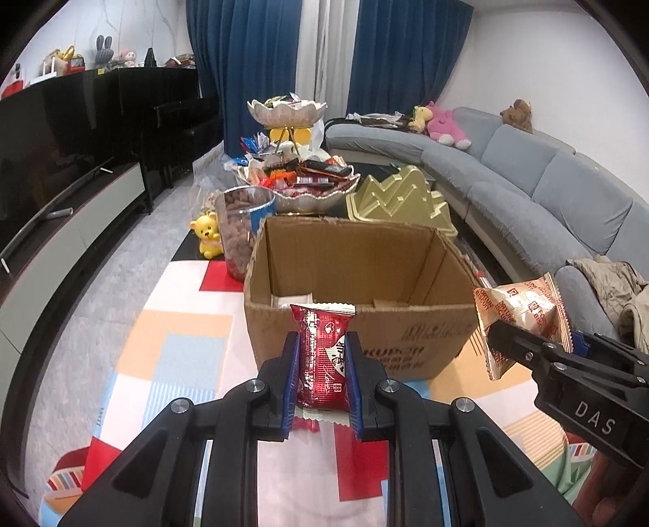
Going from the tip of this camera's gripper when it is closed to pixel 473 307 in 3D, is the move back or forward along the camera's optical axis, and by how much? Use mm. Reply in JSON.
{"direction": "forward", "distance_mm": 65}

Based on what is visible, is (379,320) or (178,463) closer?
(178,463)

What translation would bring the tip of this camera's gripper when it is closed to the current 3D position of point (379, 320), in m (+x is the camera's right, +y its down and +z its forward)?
(0.047, 0.002, 0.064)

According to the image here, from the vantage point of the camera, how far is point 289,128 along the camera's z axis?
21.06 inches

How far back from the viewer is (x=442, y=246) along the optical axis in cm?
29.6

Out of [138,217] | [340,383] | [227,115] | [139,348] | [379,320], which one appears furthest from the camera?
[227,115]

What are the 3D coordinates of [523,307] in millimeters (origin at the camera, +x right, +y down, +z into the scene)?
(123, 20, 114)

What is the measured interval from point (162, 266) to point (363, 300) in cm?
105.2

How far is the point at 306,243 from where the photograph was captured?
31.2 cm

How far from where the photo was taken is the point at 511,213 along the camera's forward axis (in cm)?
83.9

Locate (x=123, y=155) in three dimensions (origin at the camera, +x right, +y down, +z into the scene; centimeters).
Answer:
(-133.8, -81.6, 114.0)

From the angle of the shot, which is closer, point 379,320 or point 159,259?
point 379,320

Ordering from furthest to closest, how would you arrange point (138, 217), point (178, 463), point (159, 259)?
point (138, 217), point (159, 259), point (178, 463)

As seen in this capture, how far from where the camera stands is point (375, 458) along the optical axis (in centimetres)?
22.1

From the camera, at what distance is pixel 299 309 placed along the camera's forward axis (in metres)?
0.12

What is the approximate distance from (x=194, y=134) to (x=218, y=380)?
1887 millimetres

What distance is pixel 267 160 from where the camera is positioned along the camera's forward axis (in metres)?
0.60

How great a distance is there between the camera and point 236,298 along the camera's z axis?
1.274ft

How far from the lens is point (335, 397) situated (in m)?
0.10

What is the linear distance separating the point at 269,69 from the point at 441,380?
8.778ft

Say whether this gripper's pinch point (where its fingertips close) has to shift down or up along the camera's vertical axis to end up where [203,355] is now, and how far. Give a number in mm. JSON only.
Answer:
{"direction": "down", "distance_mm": 75}

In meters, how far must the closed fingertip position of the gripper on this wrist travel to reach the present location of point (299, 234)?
0.20

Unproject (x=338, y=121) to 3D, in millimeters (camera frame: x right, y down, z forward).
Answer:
(148, -1355, 1898)

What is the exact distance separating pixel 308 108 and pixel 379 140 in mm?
1424

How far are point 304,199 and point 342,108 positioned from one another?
7.650 ft

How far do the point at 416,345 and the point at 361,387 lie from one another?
0.565 ft
